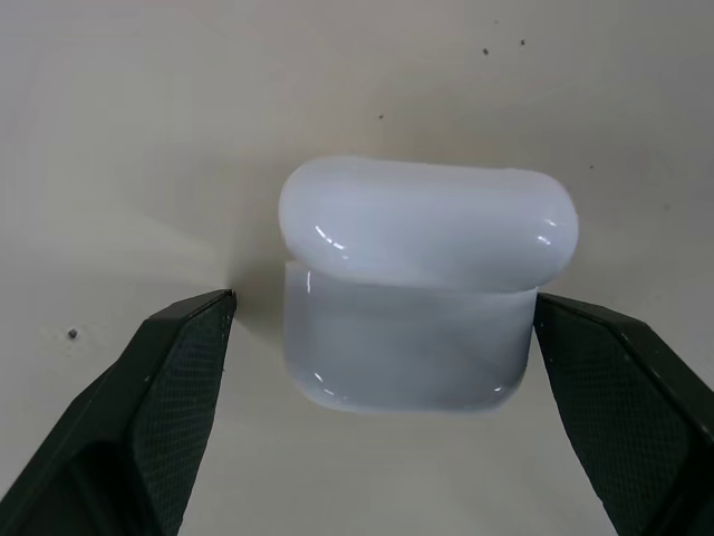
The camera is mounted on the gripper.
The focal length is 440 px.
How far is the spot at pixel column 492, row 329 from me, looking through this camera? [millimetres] Maybe 85 mm.
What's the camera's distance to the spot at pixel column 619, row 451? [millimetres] That's 69 mm.
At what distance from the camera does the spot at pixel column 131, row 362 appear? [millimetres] 65 mm from the camera.
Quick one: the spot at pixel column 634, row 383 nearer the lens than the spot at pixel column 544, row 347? yep
